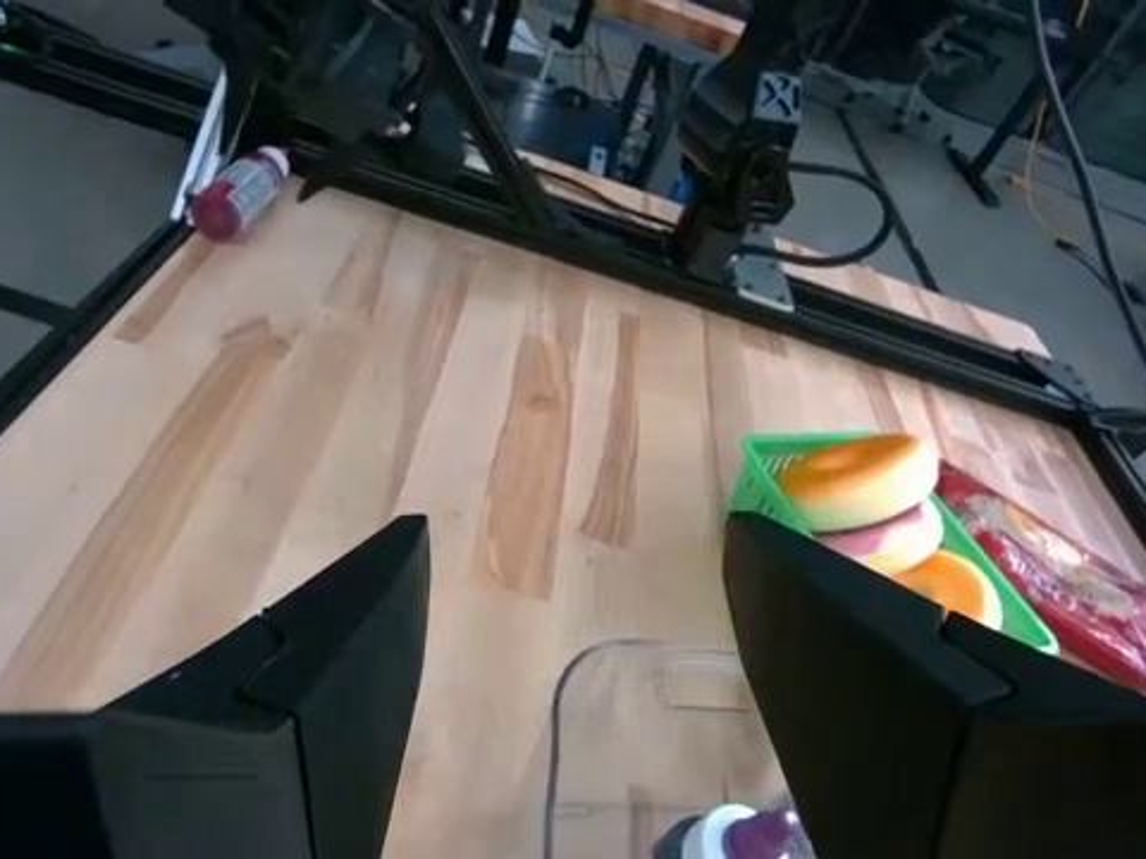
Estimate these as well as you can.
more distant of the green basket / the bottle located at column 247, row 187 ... The bottle
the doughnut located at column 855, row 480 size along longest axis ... 3.0 in
